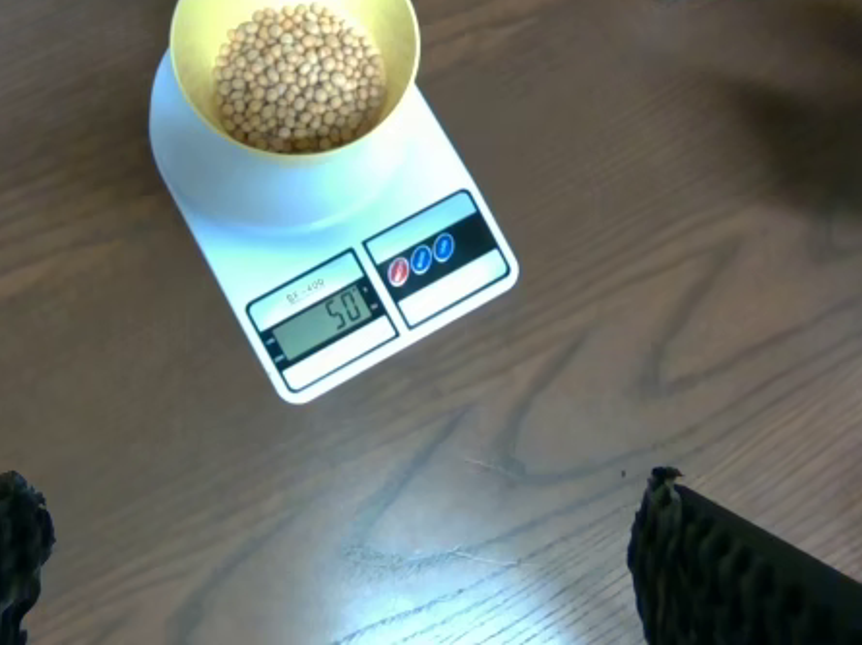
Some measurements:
How much space is there between your fingertips and the yellow bowl at (214, 2)? Answer in mm. -> 297 mm
Robot self-check: advance 300 mm in gripper direction; still short of the white scale at (343, 289)? Write 1 for yes and 0 for no. -> 0
